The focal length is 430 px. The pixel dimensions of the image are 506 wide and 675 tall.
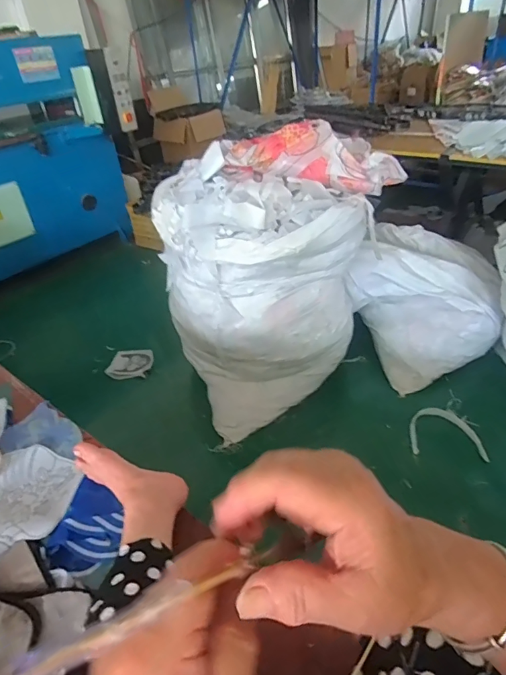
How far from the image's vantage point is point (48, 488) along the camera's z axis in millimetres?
770

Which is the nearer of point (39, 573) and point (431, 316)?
point (39, 573)

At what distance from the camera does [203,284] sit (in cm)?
144.5

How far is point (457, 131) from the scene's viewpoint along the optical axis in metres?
2.13

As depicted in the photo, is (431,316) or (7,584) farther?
(431,316)

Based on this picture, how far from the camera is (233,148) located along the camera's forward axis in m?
1.62

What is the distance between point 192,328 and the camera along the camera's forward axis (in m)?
1.63

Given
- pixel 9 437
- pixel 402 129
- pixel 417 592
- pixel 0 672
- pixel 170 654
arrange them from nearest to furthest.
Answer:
pixel 170 654
pixel 417 592
pixel 0 672
pixel 9 437
pixel 402 129

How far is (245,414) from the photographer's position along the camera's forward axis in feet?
5.70

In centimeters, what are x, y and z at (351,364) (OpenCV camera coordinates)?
(44.8, 12.4, 194.0)

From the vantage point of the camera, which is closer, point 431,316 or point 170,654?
point 170,654

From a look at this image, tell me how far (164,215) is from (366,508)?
1457 millimetres

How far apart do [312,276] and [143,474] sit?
97.5 centimetres

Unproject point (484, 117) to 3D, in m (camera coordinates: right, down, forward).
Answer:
(1.193, -1.131, 2.191)

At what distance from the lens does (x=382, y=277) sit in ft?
6.07

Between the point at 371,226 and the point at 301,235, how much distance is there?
37.4cm

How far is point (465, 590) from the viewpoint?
201mm

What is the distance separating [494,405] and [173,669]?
1792 millimetres

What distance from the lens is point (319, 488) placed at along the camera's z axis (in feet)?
0.61

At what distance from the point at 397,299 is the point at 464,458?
2.306ft

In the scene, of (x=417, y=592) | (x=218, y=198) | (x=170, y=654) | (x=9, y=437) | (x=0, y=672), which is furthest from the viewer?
(x=218, y=198)

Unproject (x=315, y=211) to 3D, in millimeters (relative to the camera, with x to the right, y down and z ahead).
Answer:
(193, -393, 1324)

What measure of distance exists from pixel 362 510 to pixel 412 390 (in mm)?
1682
